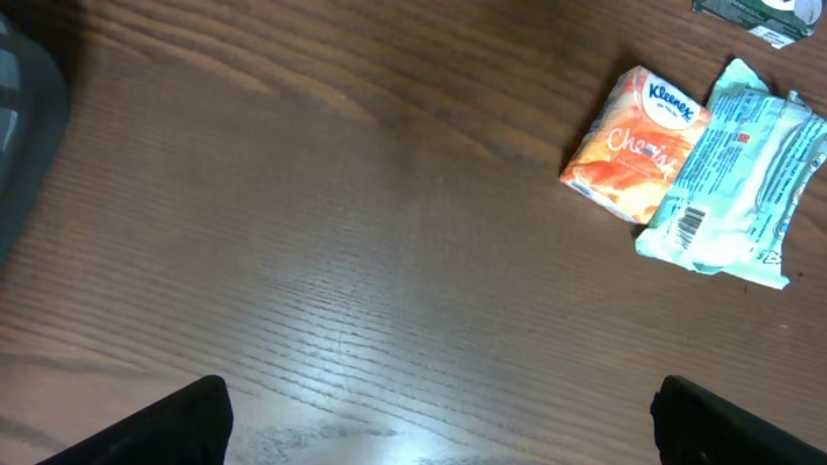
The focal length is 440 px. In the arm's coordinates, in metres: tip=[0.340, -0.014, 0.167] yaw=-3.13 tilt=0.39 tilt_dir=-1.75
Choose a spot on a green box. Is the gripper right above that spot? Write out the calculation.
Green box: at (781, 21)
Going straight down, the gripper lands at: (412, 281)
Error right in the image ≈ 0.207 m
Error up in the image ≈ 0.154 m
Image right, in the arm's axes = (cos(yaw), sin(yaw)) = (cos(-3.13), sin(-3.13)) = (-1.000, -0.012)
Image up, in the arm's axes = (-sin(yaw), cos(yaw)) = (0.012, -1.000)
Move = error right · image right + error up · image up = 0.207 · (-1.000, -0.012) + 0.154 · (0.012, -1.000) = (-0.205, -0.156) m
Target = tip + move = (0.340, -0.014) + (-0.205, -0.156) = (0.135, -0.170) m
Length of the move = √((-0.205)² + (-0.156)²) = 0.258 m
Lined up (within 0.02 m)? 0.258 ≥ 0.02, so no
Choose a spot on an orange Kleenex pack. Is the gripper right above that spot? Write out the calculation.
Orange Kleenex pack: at (648, 128)
Going straight down, the gripper lands at: (412, 281)
Error right in the image ≈ 0.126 m
Error up in the image ≈ 0.090 m
Image right, in the arm's axes = (cos(yaw), sin(yaw)) = (cos(-3.13), sin(-3.13)) = (-1.000, -0.012)
Image up, in the arm's axes = (-sin(yaw), cos(yaw)) = (0.012, -1.000)
Move = error right · image right + error up · image up = 0.126 · (-1.000, -0.012) + 0.090 · (0.012, -1.000) = (-0.125, -0.092) m
Target = tip + move = (0.340, -0.014) + (-0.125, -0.092) = (0.215, -0.106) m
Length of the move = √((-0.125)² + (-0.092)²) = 0.155 m
Lined up (within 0.02 m)? 0.155 ≥ 0.02, so no
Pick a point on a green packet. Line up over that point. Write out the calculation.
Green packet: at (714, 233)
Going straight down, the gripper lands at: (412, 281)
Error right in the image ≈ 0.169 m
Error up in the image ≈ 0.032 m
Image right, in the arm's axes = (cos(yaw), sin(yaw)) = (cos(-3.13), sin(-3.13)) = (-1.000, -0.012)
Image up, in the arm's axes = (-sin(yaw), cos(yaw)) = (0.012, -1.000)
Move = error right · image right + error up · image up = 0.169 · (-1.000, -0.012) + 0.032 · (0.012, -1.000) = (-0.169, -0.034) m
Target = tip + move = (0.340, -0.014) + (-0.169, -0.034) = (0.171, -0.048) m
Length of the move = √((-0.169)² + (-0.034)²) = 0.172 m
Lined up before the move (within 0.02 m)? 0.172 ≥ 0.02, so no
